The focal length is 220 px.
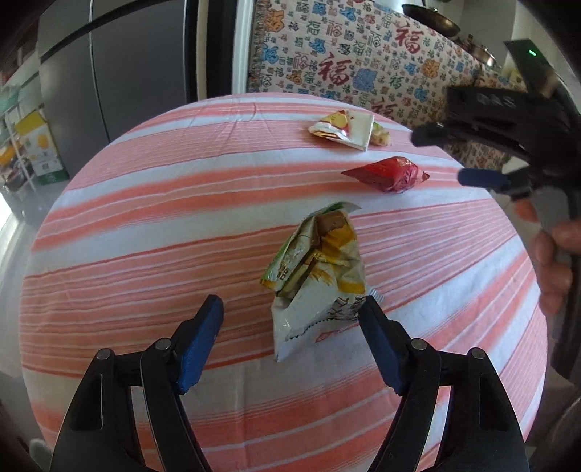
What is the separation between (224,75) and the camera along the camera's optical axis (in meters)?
0.556

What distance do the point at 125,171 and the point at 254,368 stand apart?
216mm

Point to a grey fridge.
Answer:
(127, 65)

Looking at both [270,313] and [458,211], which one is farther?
[458,211]

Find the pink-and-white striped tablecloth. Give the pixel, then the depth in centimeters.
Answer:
[145, 236], 13.6 centimeters

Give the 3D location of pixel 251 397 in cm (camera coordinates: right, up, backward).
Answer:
(-1.8, -7.7, -8.8)

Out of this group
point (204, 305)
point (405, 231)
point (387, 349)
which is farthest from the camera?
point (405, 231)

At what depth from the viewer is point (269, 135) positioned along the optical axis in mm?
241

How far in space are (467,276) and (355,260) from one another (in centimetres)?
14.5

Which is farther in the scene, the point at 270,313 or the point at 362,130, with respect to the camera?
the point at 362,130

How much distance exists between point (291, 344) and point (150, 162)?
0.212 metres

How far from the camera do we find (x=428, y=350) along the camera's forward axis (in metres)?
0.064

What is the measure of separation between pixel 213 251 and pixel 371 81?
2.749 feet

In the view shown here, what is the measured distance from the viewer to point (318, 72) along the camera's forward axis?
2.003 ft

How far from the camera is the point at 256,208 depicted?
166 millimetres

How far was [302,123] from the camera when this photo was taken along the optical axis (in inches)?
10.81

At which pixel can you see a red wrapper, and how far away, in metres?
[390, 174], 0.183 metres

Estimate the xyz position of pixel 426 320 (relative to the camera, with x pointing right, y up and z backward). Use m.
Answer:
(0.094, -0.055, -0.125)

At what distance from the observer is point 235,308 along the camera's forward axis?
4.59 inches

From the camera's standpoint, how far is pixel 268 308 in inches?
4.70
